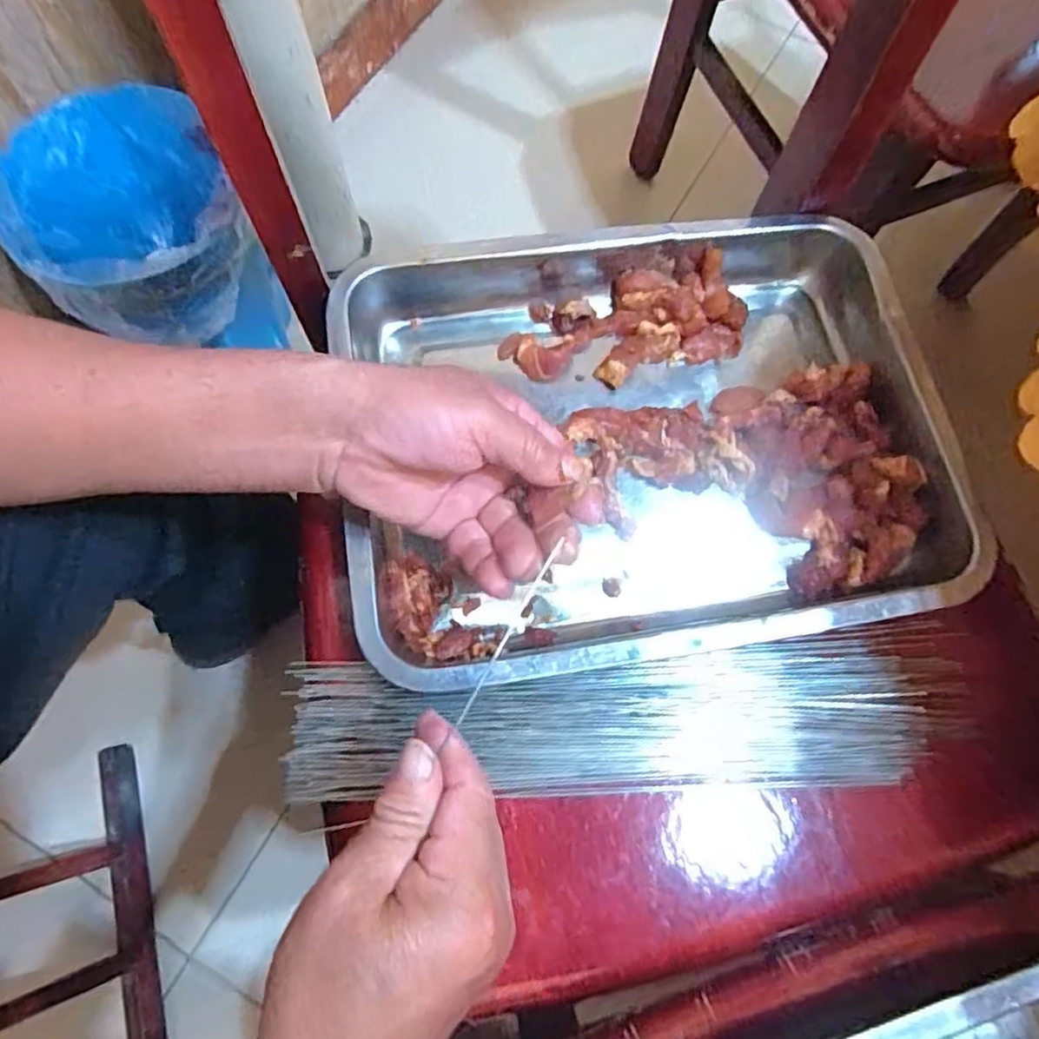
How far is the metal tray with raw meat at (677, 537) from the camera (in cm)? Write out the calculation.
Endpoints: (344, 529), (955, 432)
True size ≈ 36.9 cm
Size in pixels = √((955 - 344)² + (529 - 432)²) = 619 px
Focal length ≈ 660 px
Distance = focal length × true size / size in pixels = 660 × 36.9 / 619 = 39.3 cm
